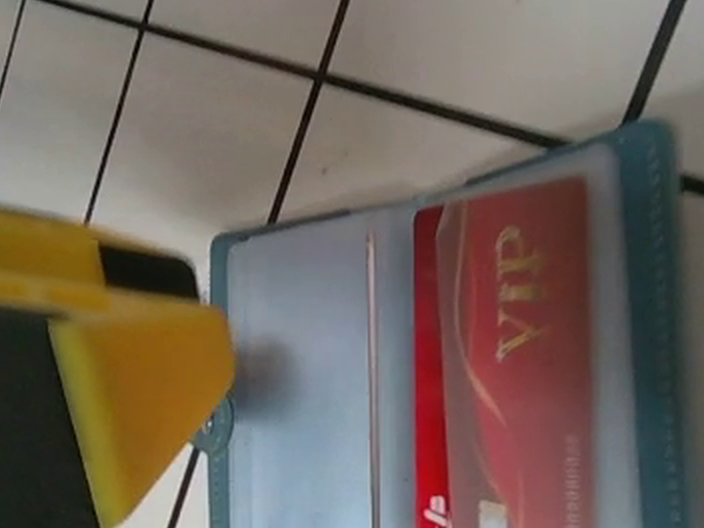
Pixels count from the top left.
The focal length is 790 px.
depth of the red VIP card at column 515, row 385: 17 centimeters
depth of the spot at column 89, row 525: 12 centimeters
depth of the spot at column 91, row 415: 12 centimeters
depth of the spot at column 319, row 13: 25 centimeters
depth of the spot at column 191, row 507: 26 centimeters
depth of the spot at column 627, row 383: 15 centimeters
